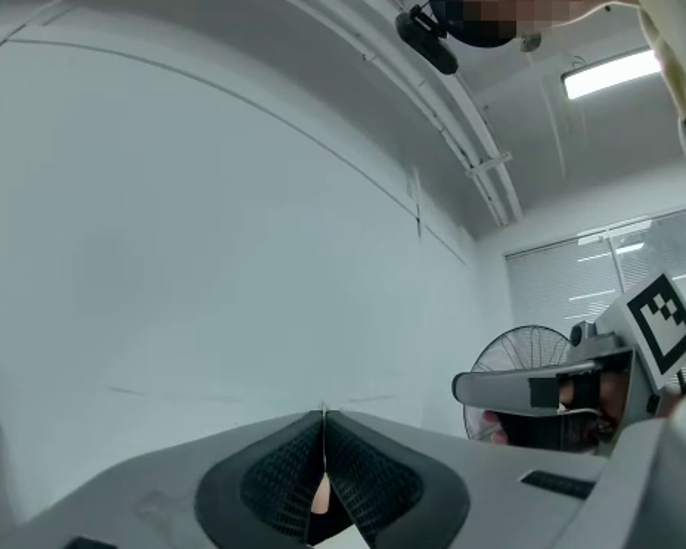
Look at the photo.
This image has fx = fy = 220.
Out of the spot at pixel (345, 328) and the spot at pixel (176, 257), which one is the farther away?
the spot at pixel (345, 328)

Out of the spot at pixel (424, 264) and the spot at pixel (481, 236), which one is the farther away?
the spot at pixel (481, 236)

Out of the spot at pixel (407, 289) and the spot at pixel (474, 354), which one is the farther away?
the spot at pixel (474, 354)

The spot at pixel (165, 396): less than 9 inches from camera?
no

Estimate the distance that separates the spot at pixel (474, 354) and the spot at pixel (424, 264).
39.5 inches

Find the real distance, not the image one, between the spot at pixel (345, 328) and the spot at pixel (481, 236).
88.0 inches

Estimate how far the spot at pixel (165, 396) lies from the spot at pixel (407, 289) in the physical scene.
42.4 inches

